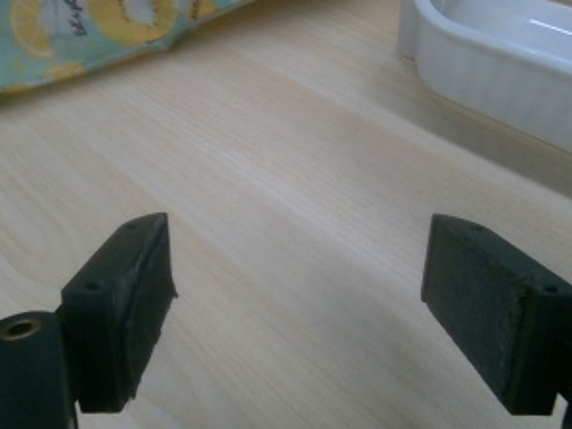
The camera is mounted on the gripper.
**Estimate depth: the white plastic tray @ [544, 67].**
130 mm

**What is the true 3D distance from the white plastic tray @ [544, 67] to the point at [211, 198]?**
123 mm

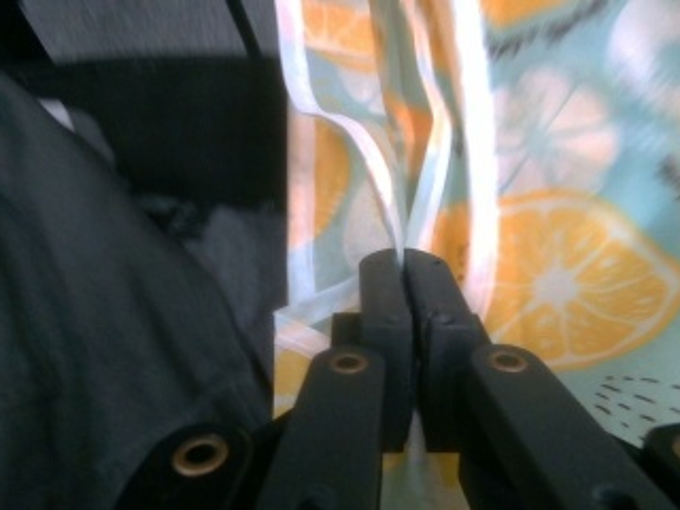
**Estimate depth: the point at [7, 413].**
170 mm

**What is the true 3D distance from the point at [451, 71] to the thin white ribbon handle @ [389, 202]?**
46 mm

